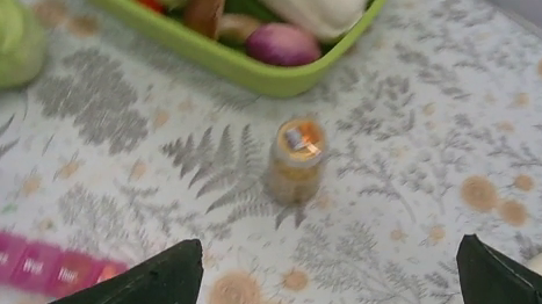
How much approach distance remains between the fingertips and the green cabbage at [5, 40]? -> 26.2 cm
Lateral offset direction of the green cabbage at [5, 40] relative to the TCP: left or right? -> left
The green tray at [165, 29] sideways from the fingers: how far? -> left by 15.2 cm
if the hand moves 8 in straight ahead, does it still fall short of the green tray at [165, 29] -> yep
